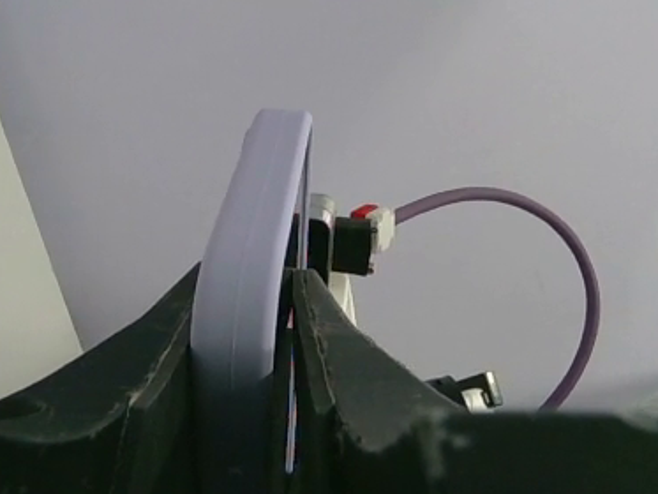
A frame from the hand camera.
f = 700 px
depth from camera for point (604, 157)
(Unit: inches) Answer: 33.8 in
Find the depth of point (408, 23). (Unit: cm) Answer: 79.8 cm
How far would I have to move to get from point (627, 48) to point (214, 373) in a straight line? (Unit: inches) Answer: 33.7 in
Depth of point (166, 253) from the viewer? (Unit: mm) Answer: 829 mm
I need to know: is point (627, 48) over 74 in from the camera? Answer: no
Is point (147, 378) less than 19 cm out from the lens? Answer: yes
